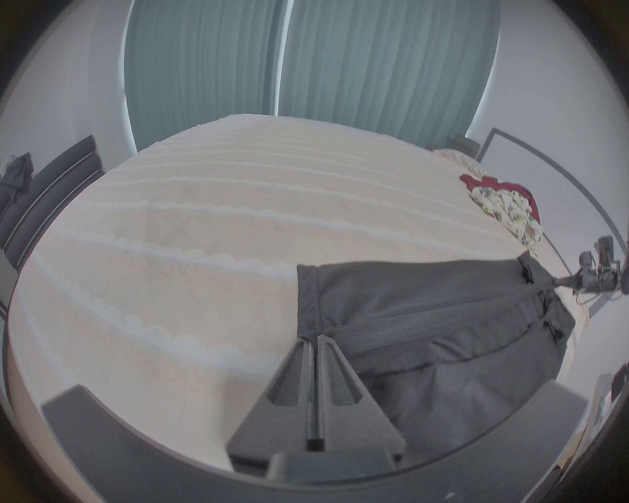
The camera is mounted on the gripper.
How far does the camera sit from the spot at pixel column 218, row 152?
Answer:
Approximately 0.338 metres
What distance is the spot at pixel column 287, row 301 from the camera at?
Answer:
Approximately 0.129 metres
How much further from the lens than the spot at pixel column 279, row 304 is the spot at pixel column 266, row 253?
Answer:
Approximately 0.032 metres
